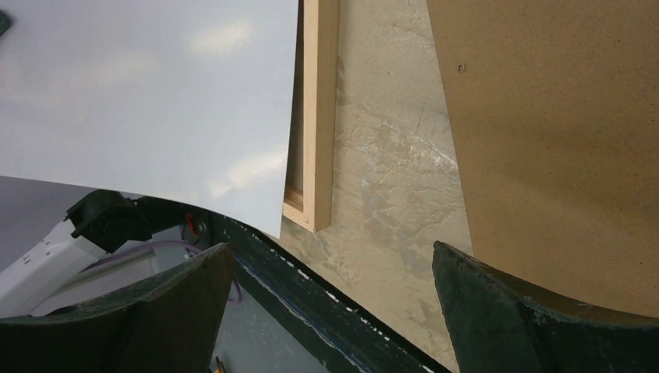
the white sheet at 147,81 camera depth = 32.3 cm.
